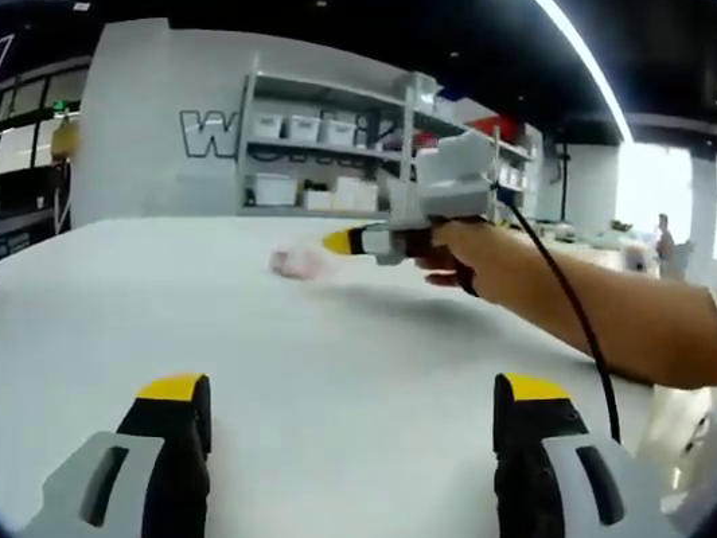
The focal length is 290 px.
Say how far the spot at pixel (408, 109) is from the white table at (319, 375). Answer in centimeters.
about 289.1 cm
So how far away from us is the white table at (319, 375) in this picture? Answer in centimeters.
about 17.0 cm
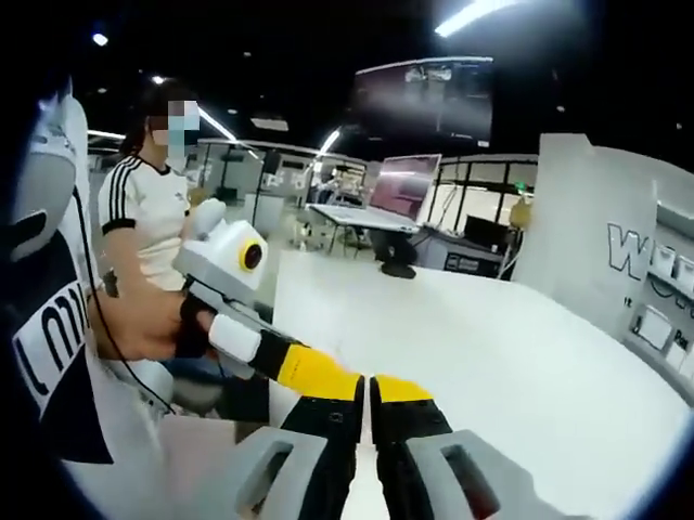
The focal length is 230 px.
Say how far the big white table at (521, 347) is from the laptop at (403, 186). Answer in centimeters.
about 59.1 cm
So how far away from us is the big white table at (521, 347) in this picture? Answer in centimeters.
about 35.1 cm
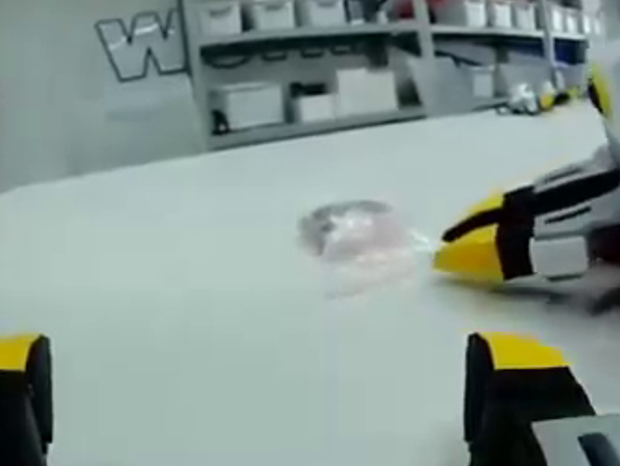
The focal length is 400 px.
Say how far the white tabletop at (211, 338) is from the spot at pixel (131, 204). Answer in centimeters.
about 39.2 cm
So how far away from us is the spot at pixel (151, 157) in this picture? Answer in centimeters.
about 247.9 cm
